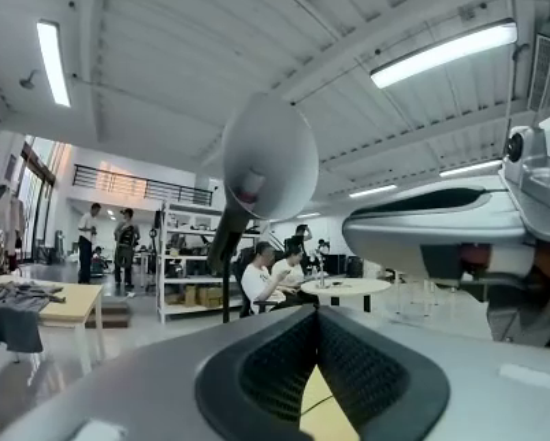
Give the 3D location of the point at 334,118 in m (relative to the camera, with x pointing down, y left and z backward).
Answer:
(-2.626, -1.445, -4.777)

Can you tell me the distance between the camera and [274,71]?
348.8 cm

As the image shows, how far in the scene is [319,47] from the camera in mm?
2829

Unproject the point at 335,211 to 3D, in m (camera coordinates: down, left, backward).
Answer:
(-0.354, -2.459, -8.158)

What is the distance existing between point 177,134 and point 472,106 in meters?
8.202

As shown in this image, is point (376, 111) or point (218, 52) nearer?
point (218, 52)

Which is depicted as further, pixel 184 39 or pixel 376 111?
pixel 376 111

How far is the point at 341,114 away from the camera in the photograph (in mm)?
4564

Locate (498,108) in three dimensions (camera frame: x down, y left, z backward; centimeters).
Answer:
(-290.5, -563.4, -293.9)

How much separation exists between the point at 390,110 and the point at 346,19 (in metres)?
2.698

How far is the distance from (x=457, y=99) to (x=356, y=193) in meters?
5.365

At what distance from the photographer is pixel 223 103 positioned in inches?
175.25

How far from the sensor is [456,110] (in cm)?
360.7

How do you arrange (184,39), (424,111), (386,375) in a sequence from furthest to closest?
(424,111) > (184,39) > (386,375)

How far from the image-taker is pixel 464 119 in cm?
373.0

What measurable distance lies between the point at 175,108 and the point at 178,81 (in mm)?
968

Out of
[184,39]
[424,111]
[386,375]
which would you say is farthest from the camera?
[424,111]

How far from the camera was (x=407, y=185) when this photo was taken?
25.155 feet

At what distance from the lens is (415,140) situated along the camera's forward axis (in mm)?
4871

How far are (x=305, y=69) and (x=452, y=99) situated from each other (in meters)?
3.653

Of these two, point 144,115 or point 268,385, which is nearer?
point 268,385

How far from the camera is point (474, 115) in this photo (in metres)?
3.510

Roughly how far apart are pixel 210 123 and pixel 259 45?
2.757 meters
